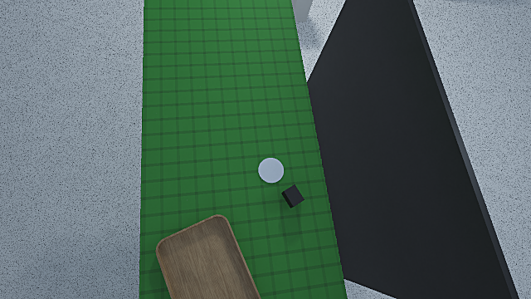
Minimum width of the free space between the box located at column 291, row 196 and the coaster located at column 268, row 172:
4.2 cm
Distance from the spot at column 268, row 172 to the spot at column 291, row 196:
12.5 cm
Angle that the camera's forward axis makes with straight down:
19 deg
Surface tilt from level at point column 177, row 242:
0 deg
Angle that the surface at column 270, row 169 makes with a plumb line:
90 deg
